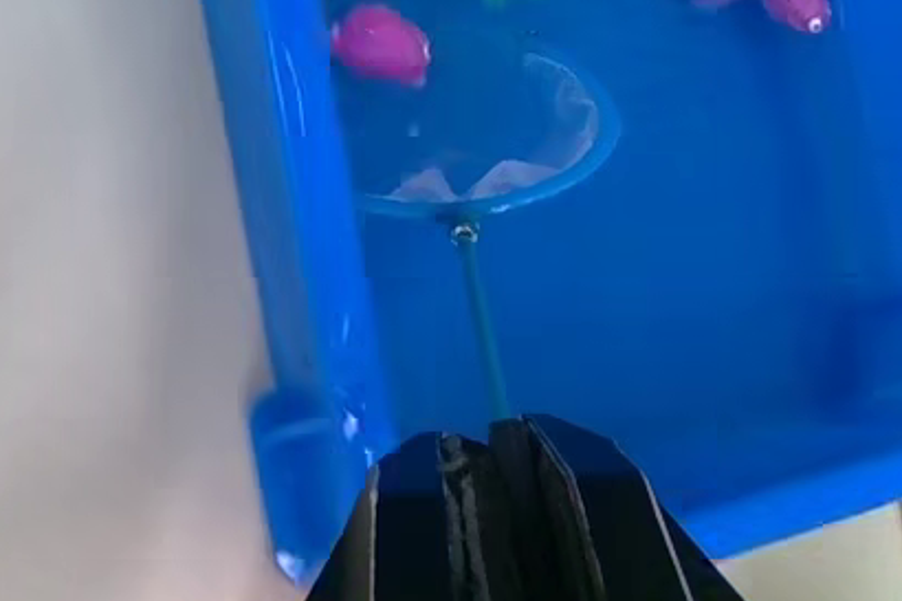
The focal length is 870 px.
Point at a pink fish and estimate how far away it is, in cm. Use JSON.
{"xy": [377, 42], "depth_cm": 19.8}
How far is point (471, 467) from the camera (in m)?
0.080
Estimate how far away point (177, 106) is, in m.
0.194
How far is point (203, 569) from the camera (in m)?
0.185
